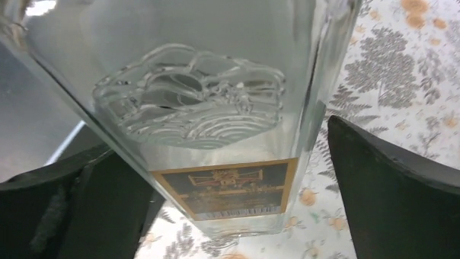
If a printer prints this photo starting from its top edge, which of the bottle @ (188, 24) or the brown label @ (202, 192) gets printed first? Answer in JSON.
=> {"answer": "the bottle"}
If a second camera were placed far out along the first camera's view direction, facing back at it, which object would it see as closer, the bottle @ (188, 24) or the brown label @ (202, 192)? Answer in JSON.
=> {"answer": "the brown label"}
